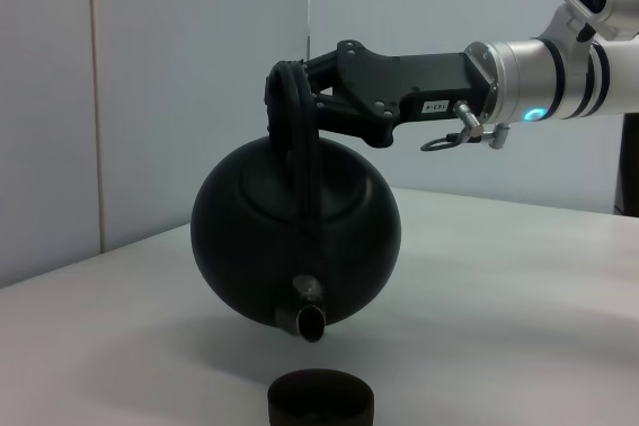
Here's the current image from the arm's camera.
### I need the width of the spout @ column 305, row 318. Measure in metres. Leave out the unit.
0.015

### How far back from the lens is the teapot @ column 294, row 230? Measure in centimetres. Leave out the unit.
36.1

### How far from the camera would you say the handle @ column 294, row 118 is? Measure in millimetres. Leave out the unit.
362

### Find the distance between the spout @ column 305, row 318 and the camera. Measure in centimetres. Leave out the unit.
34.1

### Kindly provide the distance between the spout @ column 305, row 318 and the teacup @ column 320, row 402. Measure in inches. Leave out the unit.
1.8

